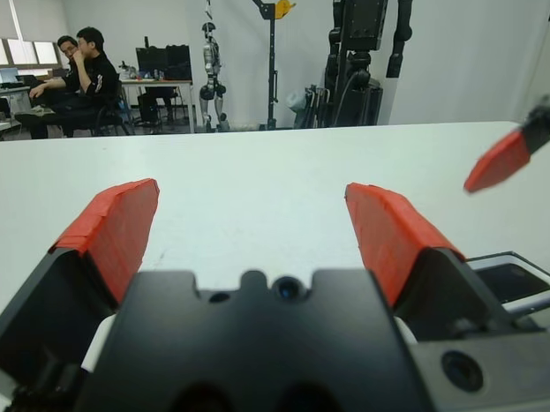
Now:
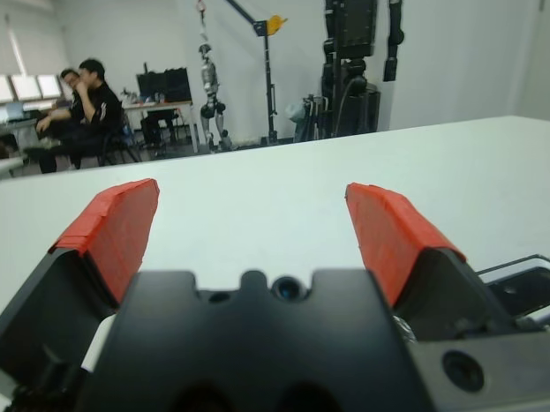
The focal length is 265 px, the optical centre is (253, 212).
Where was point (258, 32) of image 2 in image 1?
[264, 15]
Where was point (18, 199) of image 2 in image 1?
[1, 163]
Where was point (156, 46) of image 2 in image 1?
[159, 20]
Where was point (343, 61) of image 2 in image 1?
[349, 53]
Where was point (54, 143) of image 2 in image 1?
[46, 111]
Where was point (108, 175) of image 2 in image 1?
[96, 146]
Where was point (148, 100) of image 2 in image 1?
[147, 75]
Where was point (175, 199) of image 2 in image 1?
[161, 174]
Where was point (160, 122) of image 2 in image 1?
[158, 99]
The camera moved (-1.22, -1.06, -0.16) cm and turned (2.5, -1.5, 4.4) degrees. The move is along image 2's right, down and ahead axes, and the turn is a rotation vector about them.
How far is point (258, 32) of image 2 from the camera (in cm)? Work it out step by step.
Match in image 1: (264, 15)
Lens distortion: small
Corrected for the turn = (264, 15) rotated by (-2.5, 1.5, -4.4) degrees = (256, 32)
Disparity in x = 256 - 258 = -2 px, too small to triangulate
Depth by eye: about 259.6 cm
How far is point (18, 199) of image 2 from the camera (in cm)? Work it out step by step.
Match in image 1: (1, 163)
Lens distortion: small
Corrected for the turn = (1, 163) rotated by (-2.5, 1.5, -4.4) degrees = (13, 194)
Disparity in x = 13 - 18 = -5 px, too small to triangulate
Depth by eye: about 52.4 cm
